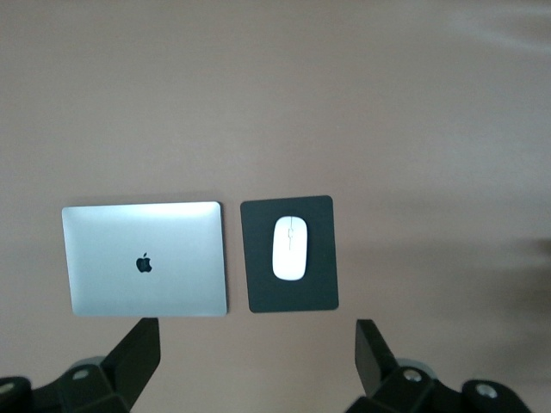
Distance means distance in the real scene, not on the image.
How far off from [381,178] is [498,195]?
200 millimetres

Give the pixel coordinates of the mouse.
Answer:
(290, 248)

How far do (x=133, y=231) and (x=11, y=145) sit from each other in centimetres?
28.5

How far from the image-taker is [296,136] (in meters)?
0.582

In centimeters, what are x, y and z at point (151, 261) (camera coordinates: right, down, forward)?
(-23.6, 9.5, 61.8)

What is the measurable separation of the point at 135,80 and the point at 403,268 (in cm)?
58.3

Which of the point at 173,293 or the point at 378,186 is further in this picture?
the point at 173,293

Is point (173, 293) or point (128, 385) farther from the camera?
point (173, 293)

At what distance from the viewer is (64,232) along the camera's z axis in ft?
2.057

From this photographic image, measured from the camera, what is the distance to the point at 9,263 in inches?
25.53

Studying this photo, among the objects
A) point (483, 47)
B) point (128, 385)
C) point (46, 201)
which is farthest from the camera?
point (46, 201)

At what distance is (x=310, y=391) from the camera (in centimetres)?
62.7

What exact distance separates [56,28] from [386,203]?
668 millimetres

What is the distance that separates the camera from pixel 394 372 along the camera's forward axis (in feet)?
0.364

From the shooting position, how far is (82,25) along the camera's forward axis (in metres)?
0.591

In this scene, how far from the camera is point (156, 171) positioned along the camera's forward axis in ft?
1.993

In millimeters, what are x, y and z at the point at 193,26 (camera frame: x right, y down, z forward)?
(-148, -321, 577)

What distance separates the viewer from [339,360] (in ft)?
2.022
